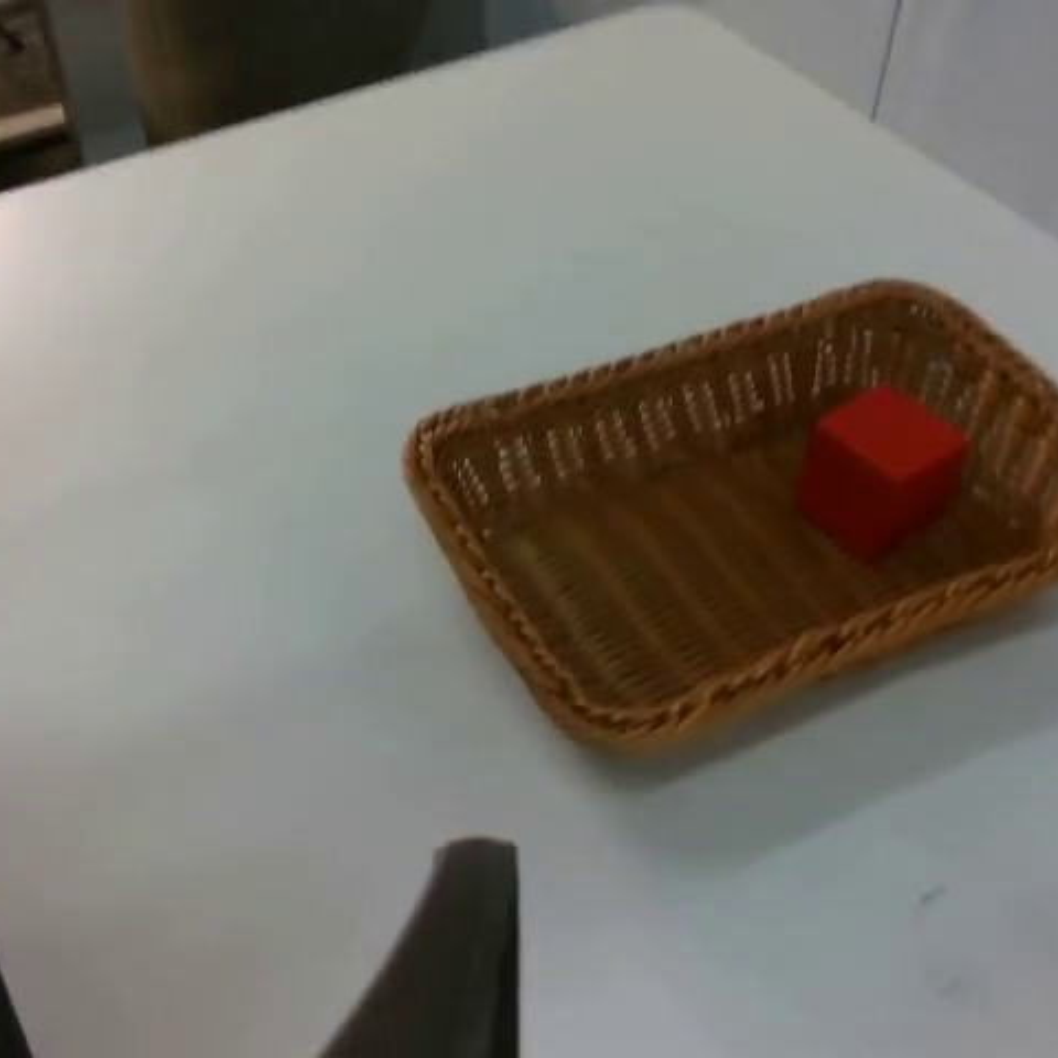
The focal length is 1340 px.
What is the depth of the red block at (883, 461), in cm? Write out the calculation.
Real size ≈ 6.8 cm
Edges: (832, 534), (922, 409)
Size in pixels = √((922 - 832)² + (534 - 409)²) = 154 px
Depth = focal length · real size / size in pixels = 1340 · 6.8 / 154 = 59.2 cm
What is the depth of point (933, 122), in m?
0.87
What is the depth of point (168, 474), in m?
0.67
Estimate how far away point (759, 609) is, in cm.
59.4
